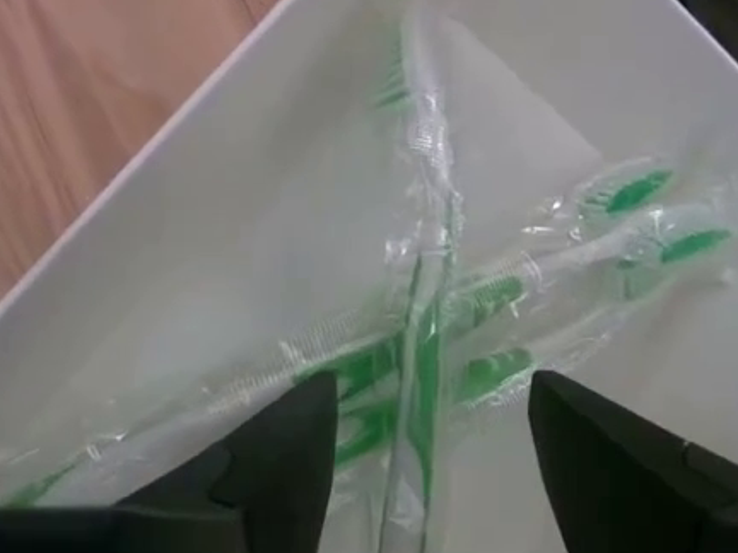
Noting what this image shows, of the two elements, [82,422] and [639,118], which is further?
[639,118]

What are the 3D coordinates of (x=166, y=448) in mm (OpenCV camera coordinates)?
(-46, 39, 127)

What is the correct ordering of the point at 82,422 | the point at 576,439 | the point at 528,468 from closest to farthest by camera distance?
the point at 576,439 → the point at 82,422 → the point at 528,468

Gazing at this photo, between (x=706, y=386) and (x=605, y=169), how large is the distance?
2.69 inches

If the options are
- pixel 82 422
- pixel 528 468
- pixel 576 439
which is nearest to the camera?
pixel 576 439

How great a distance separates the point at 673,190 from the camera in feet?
0.50

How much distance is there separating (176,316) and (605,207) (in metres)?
0.12

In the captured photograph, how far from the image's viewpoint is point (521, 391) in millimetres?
145

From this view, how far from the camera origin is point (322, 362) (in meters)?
0.14

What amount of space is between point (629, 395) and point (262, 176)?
117 millimetres

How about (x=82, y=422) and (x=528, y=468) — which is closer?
(x=82, y=422)

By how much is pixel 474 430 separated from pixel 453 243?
0.162 feet

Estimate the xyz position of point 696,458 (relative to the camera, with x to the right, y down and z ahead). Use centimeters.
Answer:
(4.2, 2.3, 6.8)

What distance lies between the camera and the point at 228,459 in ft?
0.22

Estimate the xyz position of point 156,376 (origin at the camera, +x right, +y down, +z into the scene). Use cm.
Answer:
(-4.9, 2.3, 12.9)

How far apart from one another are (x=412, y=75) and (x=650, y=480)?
0.12 meters

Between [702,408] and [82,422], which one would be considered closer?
[82,422]

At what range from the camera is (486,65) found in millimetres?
153

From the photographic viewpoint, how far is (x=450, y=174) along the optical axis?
0.484 ft

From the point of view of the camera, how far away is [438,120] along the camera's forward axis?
149 mm

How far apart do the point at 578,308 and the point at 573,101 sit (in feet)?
0.19

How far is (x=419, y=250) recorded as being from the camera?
144mm

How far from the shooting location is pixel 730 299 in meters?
0.15
